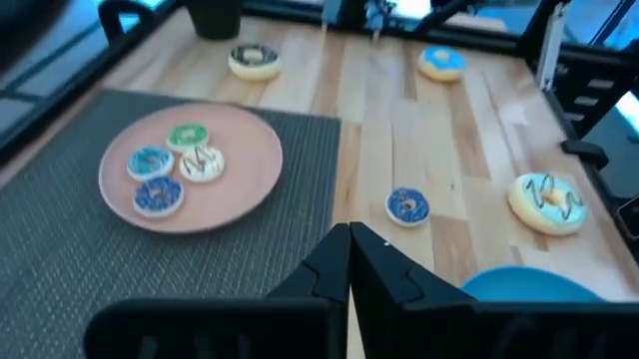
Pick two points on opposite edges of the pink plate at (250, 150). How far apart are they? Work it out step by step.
True size: about 19.5 cm
Opposite edges: (99, 168), (282, 168)
Size in pixels = 282 - 99 = 183 px
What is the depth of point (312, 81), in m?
0.537
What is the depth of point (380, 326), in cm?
6.8
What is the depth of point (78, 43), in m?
2.189
